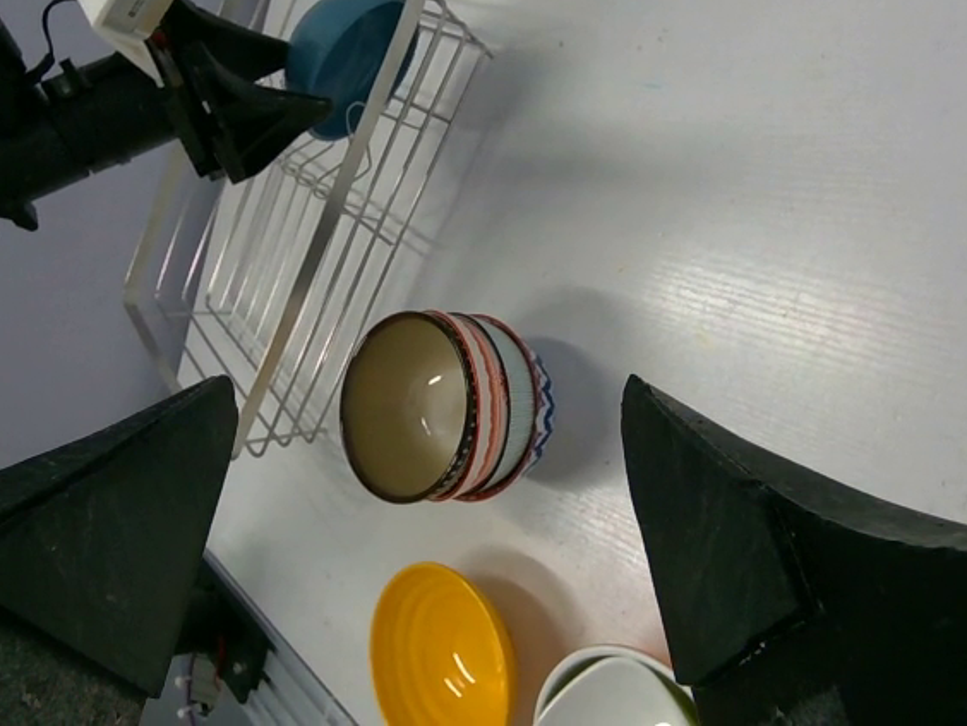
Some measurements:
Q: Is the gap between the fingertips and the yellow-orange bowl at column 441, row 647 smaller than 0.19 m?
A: No
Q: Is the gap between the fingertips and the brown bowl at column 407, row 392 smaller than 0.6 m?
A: Yes
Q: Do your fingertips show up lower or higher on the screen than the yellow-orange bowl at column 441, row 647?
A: Higher
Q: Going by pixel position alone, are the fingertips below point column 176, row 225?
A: Yes
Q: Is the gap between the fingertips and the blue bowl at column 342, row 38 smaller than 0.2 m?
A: No
